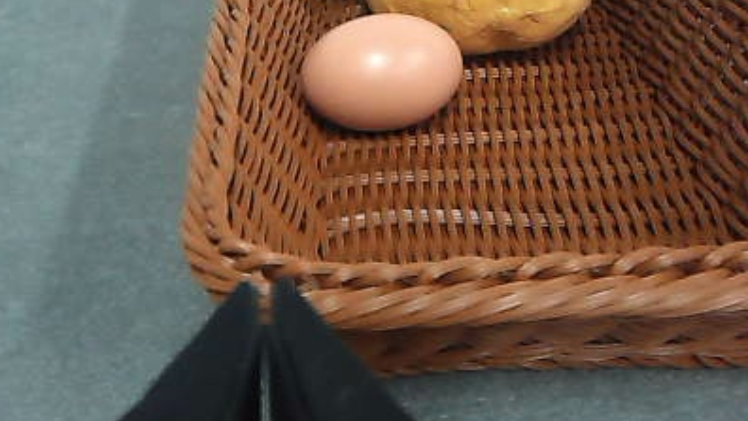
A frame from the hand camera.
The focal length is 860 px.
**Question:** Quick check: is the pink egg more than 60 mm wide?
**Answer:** nope

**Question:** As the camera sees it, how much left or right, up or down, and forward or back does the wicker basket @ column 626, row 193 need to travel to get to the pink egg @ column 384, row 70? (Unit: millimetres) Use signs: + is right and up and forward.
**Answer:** [-79, +42, +14]

